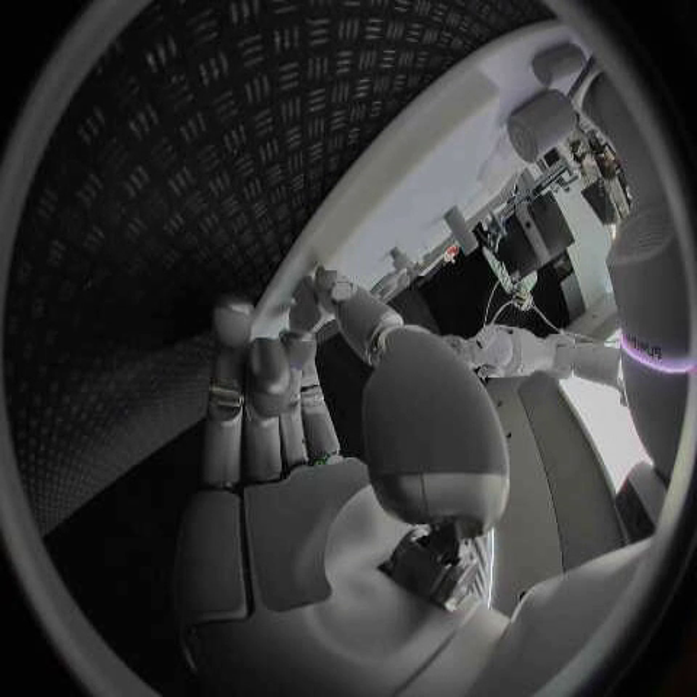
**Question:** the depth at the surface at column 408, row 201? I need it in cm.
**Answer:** 8.5

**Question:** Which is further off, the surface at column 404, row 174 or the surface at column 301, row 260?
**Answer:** surface at column 301, row 260

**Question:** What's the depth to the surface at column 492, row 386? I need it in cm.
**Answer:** 236.8

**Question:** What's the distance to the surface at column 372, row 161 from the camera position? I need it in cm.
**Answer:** 6.6

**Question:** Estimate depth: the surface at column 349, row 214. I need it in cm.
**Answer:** 7.9

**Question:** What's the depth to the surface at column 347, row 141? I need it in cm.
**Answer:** 5.9

